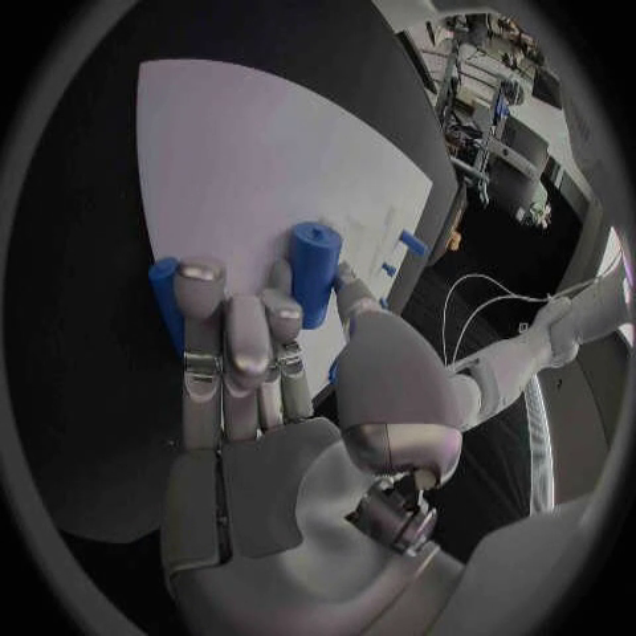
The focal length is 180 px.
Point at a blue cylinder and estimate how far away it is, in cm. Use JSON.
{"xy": [314, 248], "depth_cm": 10.4}
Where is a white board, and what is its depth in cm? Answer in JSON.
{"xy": [232, 158], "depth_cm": 6.4}
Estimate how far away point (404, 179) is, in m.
0.17
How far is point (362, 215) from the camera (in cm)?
15.3
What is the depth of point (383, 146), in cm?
12.2
